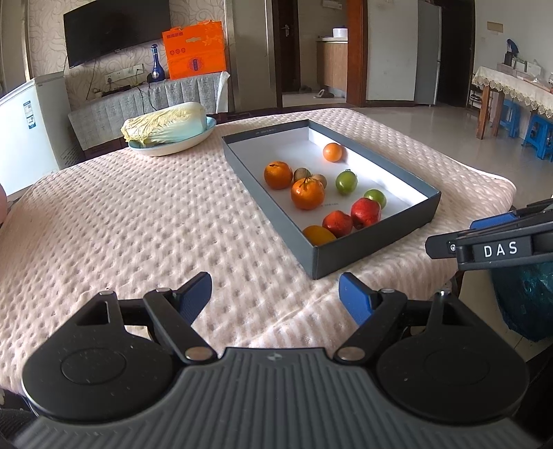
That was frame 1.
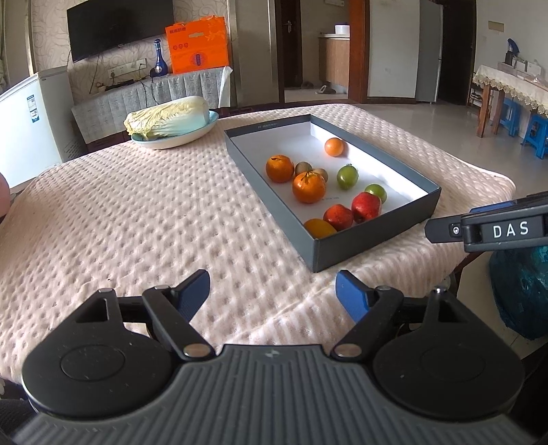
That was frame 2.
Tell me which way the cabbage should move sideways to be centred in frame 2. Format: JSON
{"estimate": "right"}
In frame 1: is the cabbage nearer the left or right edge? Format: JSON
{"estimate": "left"}
